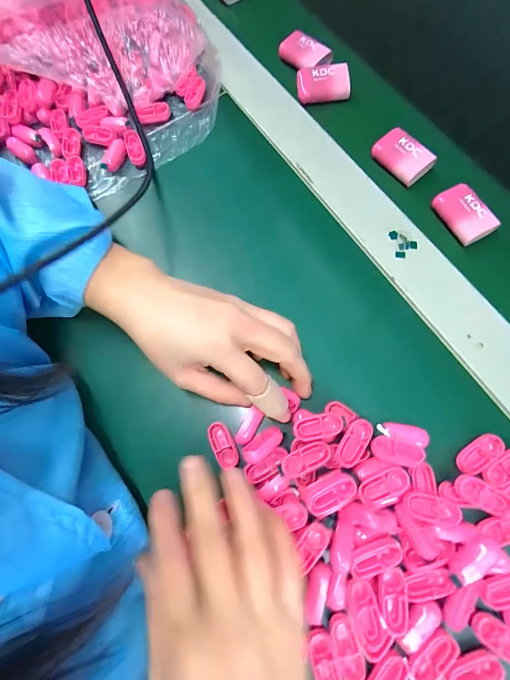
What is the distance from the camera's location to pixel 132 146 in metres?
0.307

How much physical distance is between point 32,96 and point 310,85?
28.3 centimetres

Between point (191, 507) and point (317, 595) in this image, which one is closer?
point (191, 507)

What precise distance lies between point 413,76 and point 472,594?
2.796 feet

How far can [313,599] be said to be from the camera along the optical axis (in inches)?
7.95

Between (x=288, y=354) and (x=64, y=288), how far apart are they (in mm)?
159

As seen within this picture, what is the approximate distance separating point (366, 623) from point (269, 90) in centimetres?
43.8

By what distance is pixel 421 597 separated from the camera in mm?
202

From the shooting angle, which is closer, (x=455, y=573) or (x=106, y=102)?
(x=455, y=573)

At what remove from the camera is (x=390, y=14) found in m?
0.562

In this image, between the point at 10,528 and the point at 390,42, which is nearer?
the point at 10,528

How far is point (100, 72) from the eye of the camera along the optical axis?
12.43 inches

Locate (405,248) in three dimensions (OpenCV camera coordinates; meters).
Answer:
(0.130, -0.078, 0.276)

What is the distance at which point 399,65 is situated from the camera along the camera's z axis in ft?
2.056

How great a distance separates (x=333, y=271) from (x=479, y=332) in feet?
0.678

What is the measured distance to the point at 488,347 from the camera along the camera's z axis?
249 mm

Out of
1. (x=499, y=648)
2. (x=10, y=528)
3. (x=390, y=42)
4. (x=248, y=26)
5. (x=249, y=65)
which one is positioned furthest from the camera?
(x=390, y=42)

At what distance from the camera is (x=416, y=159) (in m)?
0.291

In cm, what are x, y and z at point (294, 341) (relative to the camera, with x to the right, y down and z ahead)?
(2.8, 0.1, 22.5)

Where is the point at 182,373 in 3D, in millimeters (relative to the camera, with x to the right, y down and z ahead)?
(-50, 23, 220)

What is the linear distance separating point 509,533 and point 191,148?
0.403m

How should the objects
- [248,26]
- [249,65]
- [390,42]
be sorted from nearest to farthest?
[249,65], [248,26], [390,42]

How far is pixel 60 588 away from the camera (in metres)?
0.171
